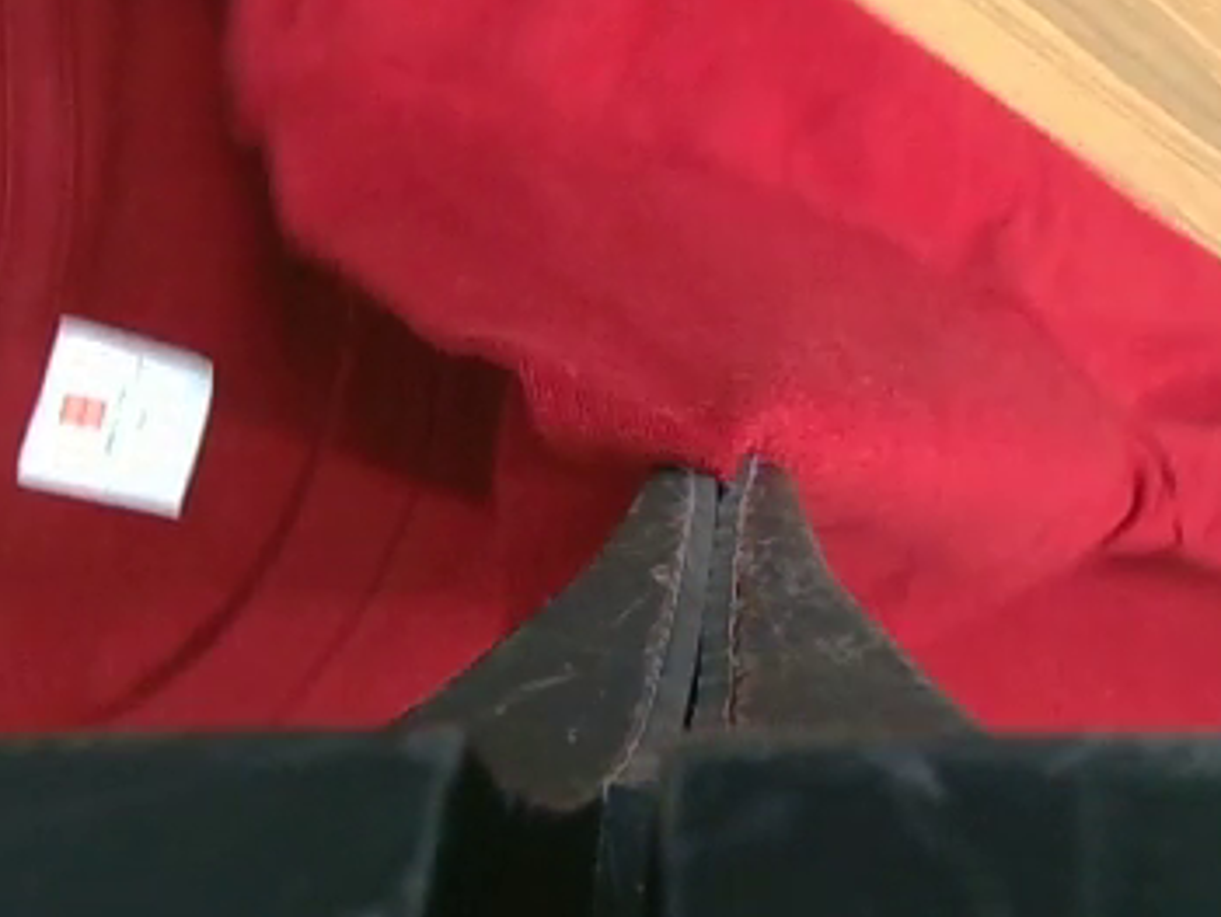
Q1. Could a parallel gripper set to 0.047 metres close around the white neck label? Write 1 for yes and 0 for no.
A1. 1

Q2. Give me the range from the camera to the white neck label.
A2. Maybe 0.230 metres.

